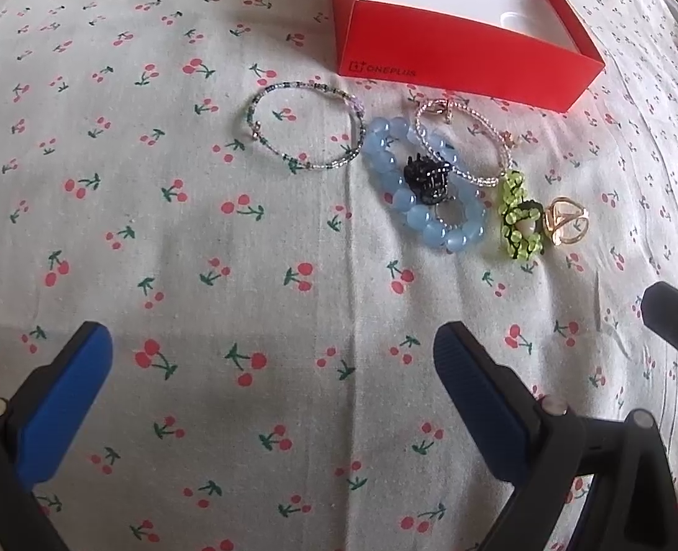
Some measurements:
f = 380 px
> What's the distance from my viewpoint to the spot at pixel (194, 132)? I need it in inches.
roughly 6.6 inches
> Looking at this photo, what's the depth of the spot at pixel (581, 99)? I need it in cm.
roughly 23.9 centimeters
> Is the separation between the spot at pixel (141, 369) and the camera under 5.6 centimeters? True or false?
false
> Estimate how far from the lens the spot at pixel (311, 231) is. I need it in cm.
roughly 16.5 centimeters
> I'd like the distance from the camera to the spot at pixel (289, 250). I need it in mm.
roughly 161 millimeters
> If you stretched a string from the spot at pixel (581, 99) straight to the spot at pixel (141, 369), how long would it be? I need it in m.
roughly 0.341 meters
